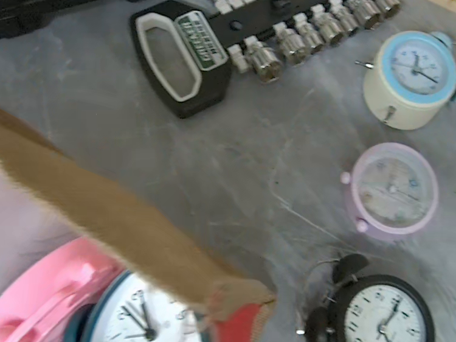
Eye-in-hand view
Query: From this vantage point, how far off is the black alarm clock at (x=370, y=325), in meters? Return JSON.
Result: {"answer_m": 0.341}
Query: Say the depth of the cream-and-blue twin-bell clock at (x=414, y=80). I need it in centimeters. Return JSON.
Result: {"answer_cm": 40.5}
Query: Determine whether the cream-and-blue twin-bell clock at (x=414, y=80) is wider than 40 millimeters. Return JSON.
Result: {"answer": true}
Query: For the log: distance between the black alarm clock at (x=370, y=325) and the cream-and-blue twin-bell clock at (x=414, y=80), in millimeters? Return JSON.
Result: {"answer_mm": 220}
